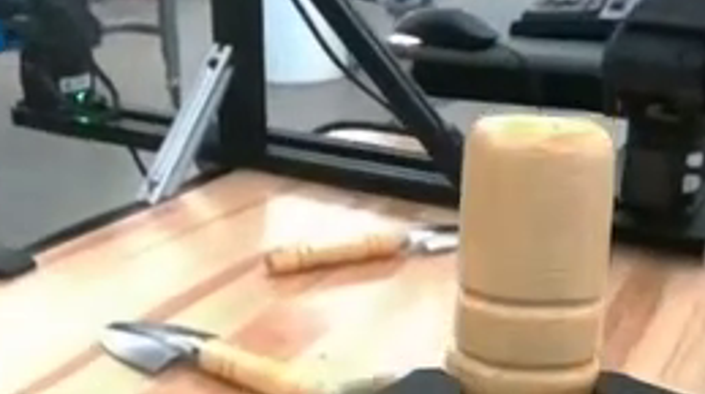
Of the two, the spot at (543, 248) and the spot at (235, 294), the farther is the spot at (235, 294).
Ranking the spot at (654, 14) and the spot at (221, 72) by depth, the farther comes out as the spot at (221, 72).
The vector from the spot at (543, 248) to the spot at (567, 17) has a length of 103.2cm.
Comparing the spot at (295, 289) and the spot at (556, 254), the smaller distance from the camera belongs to the spot at (556, 254).
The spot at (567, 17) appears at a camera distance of 106.8cm.
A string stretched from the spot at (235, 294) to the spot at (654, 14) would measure 32.9cm.
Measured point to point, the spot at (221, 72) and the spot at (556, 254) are 69.7cm apart.
